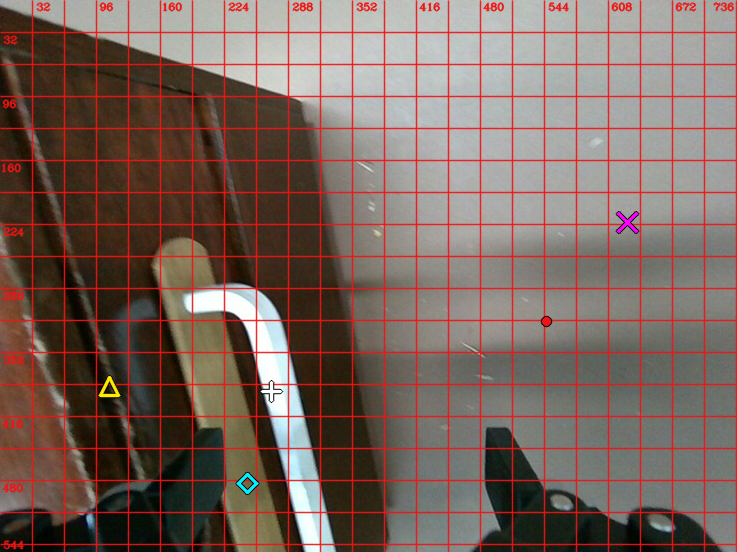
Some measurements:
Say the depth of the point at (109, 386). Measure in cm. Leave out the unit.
13.6
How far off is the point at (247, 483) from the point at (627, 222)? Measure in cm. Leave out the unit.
24.7
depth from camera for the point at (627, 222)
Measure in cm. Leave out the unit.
26.1
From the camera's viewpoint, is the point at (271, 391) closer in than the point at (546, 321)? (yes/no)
yes
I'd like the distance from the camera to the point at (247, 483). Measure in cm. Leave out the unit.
19.0
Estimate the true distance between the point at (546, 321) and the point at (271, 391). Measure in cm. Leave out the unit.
19.3
